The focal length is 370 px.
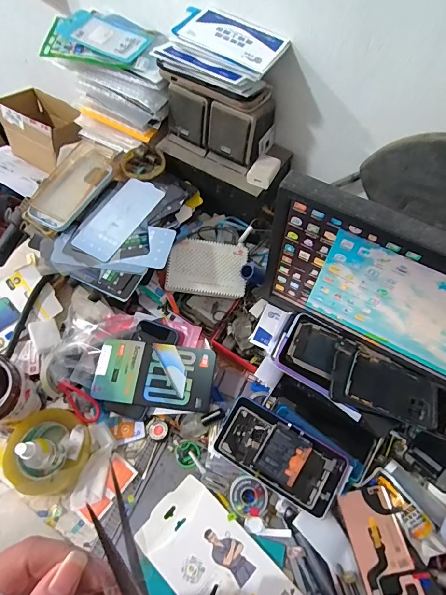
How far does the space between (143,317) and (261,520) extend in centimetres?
37.9

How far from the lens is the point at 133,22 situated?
681mm

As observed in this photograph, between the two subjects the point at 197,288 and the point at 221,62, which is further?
the point at 197,288

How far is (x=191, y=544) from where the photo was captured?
53.3 cm

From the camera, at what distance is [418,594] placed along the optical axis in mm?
482

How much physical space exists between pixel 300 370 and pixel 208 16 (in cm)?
55.1

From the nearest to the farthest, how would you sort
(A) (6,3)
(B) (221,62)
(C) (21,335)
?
(B) (221,62), (C) (21,335), (A) (6,3)

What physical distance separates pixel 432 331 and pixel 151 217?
0.45 meters

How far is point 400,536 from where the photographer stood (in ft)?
1.70

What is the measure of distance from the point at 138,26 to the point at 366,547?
36.00 inches

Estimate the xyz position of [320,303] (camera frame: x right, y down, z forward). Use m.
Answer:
(0.150, 0.009, 0.576)

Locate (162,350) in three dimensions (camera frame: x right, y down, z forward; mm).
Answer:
(-101, 88, 625)

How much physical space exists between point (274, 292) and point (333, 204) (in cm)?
26.5

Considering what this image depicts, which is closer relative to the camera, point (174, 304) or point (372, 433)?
point (372, 433)

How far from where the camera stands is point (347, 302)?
0.53 meters

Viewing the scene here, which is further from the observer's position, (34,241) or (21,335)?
(21,335)

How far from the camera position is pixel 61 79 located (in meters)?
1.02

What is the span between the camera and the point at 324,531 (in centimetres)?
54.1

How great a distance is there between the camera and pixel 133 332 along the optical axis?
26.24 inches

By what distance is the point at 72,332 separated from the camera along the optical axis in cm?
66.5

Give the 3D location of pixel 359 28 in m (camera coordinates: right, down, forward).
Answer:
(0.176, -0.345, 0.481)

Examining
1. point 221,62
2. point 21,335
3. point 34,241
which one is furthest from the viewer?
point 21,335

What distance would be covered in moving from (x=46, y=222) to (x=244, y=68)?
38.4cm
